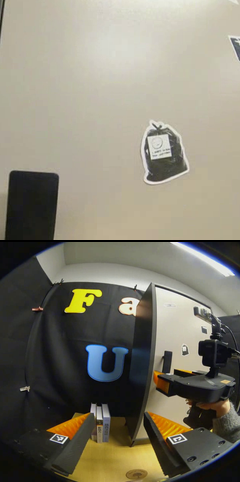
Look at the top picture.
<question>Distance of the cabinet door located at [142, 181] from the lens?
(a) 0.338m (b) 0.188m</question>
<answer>(b)</answer>
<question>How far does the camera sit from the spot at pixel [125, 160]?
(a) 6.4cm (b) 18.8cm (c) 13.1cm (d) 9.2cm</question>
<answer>(b)</answer>
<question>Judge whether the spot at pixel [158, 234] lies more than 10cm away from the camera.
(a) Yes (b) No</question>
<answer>(a)</answer>
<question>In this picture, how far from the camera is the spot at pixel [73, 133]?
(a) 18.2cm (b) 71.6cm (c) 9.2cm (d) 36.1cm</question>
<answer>(a)</answer>
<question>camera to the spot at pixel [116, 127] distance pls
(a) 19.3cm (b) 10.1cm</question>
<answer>(a)</answer>
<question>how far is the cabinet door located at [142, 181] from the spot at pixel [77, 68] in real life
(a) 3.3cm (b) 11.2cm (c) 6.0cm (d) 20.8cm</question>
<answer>(b)</answer>
